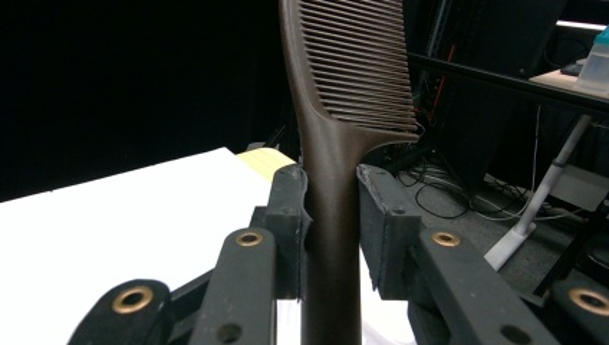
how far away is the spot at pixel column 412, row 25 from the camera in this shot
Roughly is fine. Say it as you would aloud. one hundred fifty-seven centimetres
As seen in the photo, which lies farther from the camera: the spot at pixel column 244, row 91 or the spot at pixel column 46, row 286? the spot at pixel column 244, row 91
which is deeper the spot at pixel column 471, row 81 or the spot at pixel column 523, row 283 the spot at pixel column 523, row 283
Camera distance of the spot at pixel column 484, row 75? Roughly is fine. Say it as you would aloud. eighty-two centimetres
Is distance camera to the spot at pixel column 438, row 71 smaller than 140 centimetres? yes
